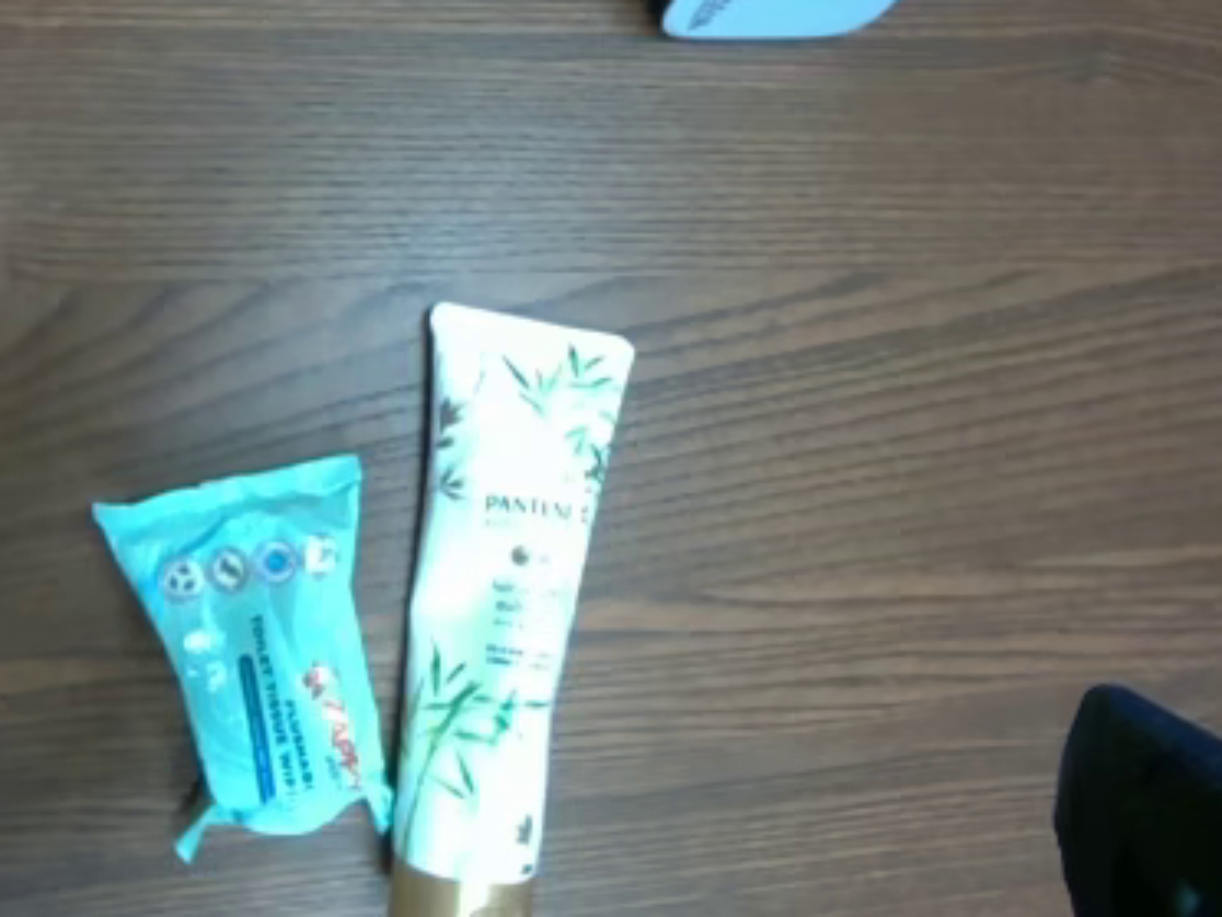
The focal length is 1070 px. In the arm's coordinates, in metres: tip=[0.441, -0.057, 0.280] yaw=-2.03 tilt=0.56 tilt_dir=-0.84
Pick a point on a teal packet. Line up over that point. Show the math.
Teal packet: pixel (234, 547)
Going straight down, the gripper lands at: (299, 514)
Gap right in the image ≈ -0.021 m
Gap up in the image ≈ -0.010 m
Image right, in the arm's axes = (cos(yaw), sin(yaw)) = (cos(-2.03), sin(-2.03)) = (-0.443, -0.896)
Image up, in the arm's axes = (-sin(yaw), cos(yaw)) = (0.896, -0.443)
Move = gap right × image right + gap up × image up = -0.021 × (-0.443, -0.896) + (-0.010) × (0.896, -0.443) = (0.000, 0.023) m
Goal = tip + move = (0.441, -0.057) + (0.000, 0.023) = (0.441, -0.034) m
Distance to move = √(0.000² + 0.023²) = 0.023 m
Lined up before moving (within 0.02 m)? 0.023 ≥ 0.02, so no
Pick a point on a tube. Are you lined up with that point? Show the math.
Tube: pixel (527, 376)
Going straight down, the gripper lands at: (299, 514)
Gap right in the image ≈ 0.077 m
Gap up in the image ≈ 0.048 m
Image right, in the arm's axes = (cos(yaw), sin(yaw)) = (cos(-2.03), sin(-2.03)) = (-0.443, -0.896)
Image up, in the arm's axes = (-sin(yaw), cos(yaw)) = (0.896, -0.443)
Move = gap right × image right + gap up × image up = 0.077 × (-0.443, -0.896) + 0.048 × (0.896, -0.443) = (0.009, -0.090) m
Goal = tip + move = (0.441, -0.057) + (0.009, -0.090) = (0.450, -0.147) m
Distance to move = √(0.009² + (-0.090)²) = 0.090 m
Lined up (within 0.02 m)? 0.090 ≥ 0.02, so no
